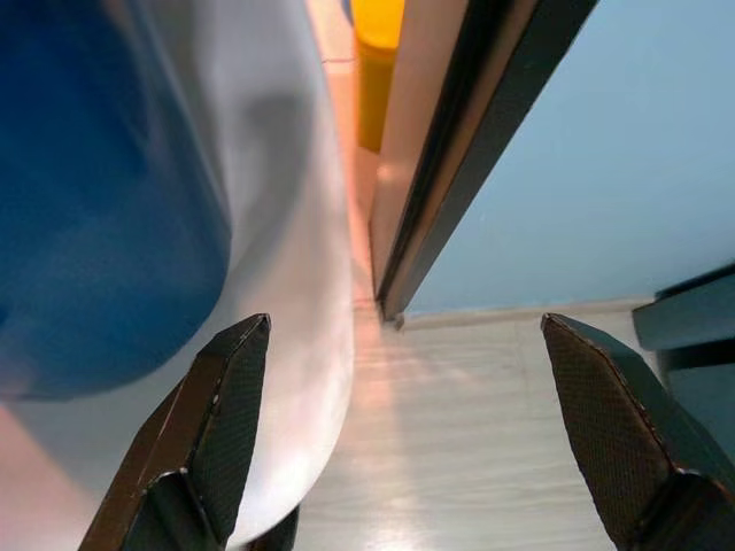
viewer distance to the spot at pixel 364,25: 60.1 cm
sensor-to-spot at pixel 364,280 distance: 74.4 cm
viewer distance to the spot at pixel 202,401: 7.6 cm
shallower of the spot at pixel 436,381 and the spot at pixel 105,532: the spot at pixel 105,532
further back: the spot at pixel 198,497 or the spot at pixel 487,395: the spot at pixel 487,395
